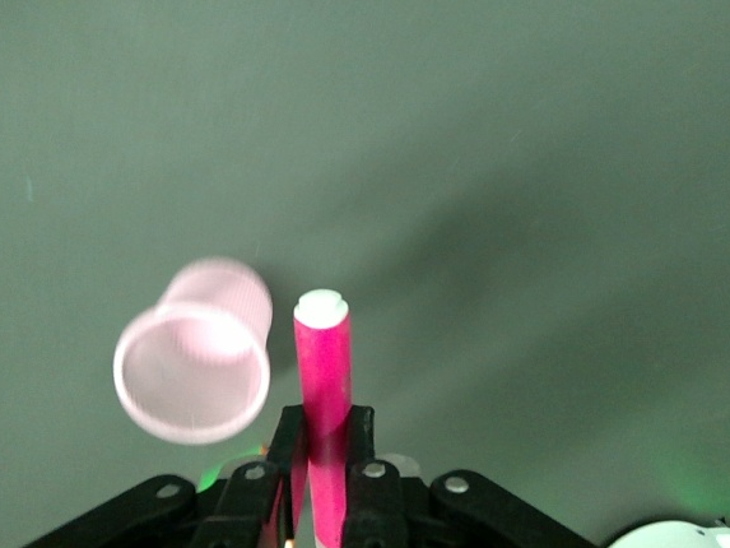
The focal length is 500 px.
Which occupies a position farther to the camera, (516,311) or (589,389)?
(589,389)

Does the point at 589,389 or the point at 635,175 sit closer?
the point at 635,175

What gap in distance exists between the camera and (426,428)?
1.435 ft

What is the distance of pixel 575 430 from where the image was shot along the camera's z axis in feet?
1.502

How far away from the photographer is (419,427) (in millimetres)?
436

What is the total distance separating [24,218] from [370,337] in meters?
0.265

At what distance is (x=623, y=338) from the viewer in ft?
1.414

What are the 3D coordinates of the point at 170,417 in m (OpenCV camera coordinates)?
(-0.122, 0.090, 0.308)

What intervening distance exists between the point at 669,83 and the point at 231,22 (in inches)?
12.40

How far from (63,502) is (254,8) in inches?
16.71

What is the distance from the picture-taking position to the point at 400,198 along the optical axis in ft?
1.202

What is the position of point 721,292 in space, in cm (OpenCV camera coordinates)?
(30.9, 1.6, 42.7)

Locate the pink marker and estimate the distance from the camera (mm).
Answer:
[326,381], 143 mm

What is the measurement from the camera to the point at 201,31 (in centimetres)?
31.4

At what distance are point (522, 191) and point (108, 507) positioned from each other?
0.341m

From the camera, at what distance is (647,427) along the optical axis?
0.467 metres

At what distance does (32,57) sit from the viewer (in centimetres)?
30.7

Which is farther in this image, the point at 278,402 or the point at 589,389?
the point at 589,389
